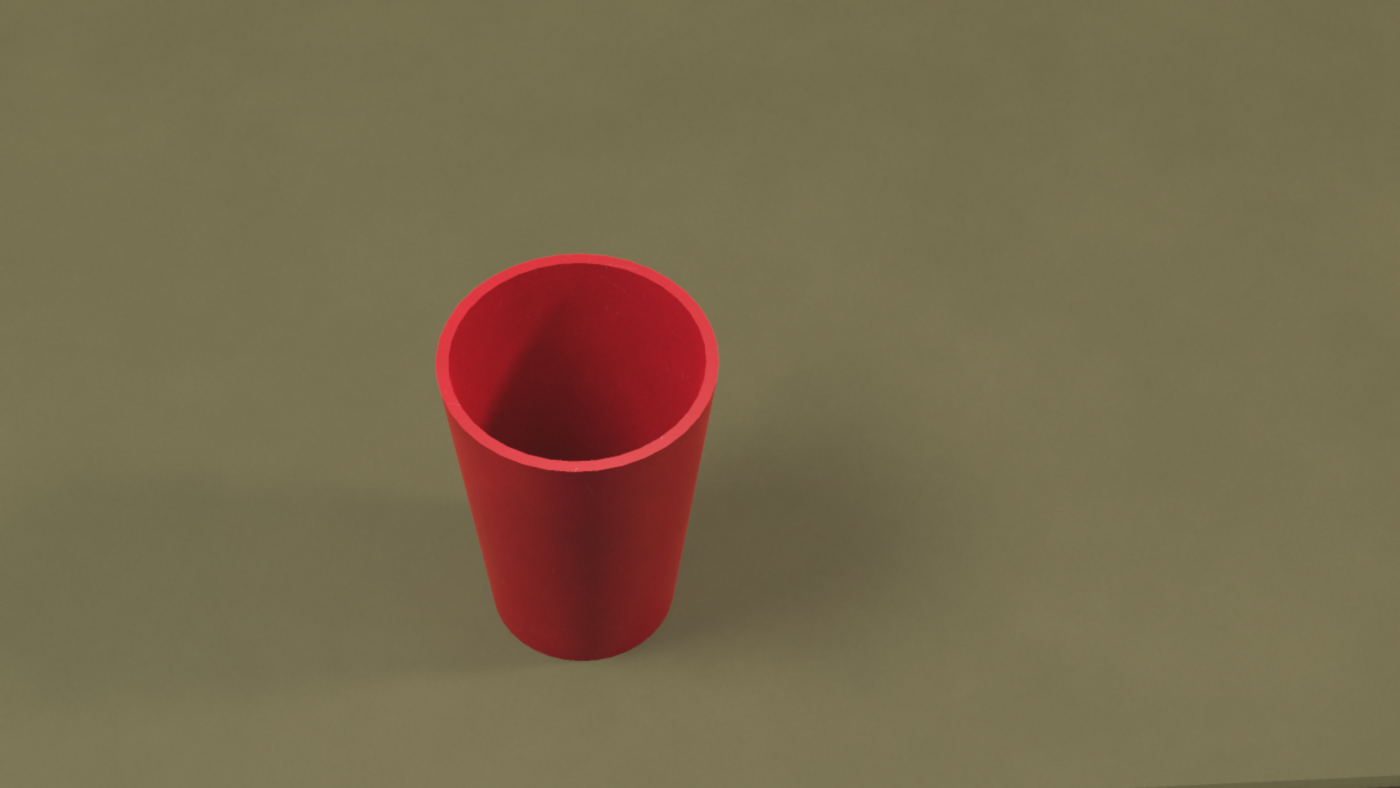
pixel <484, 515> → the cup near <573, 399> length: 0.050 meters.
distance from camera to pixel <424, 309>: 0.902 meters.
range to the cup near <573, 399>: 0.822 meters.
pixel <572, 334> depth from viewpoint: 0.806 meters.
